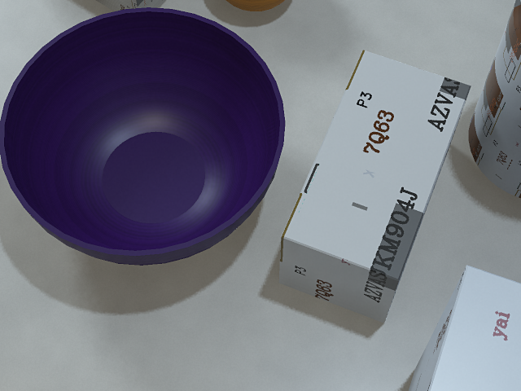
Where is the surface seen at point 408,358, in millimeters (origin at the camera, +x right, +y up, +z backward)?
(85, -94, -566)

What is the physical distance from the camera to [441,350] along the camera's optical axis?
1.330 feet

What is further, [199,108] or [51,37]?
[51,37]

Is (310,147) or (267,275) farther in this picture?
(310,147)

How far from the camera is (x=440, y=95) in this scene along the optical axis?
0.563 meters

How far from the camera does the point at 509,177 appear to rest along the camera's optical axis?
0.593 metres

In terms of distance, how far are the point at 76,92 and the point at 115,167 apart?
52 mm

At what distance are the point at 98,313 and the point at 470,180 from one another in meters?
0.244

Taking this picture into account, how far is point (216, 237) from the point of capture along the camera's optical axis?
0.531 meters

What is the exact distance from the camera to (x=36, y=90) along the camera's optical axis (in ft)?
1.924

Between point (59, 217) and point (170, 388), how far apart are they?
119 millimetres

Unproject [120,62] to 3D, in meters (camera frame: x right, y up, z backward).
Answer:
(-0.088, 0.084, -0.616)

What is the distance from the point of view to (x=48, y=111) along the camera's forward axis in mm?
599

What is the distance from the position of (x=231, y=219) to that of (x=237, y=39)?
118mm

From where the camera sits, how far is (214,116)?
621mm

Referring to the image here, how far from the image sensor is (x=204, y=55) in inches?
23.96
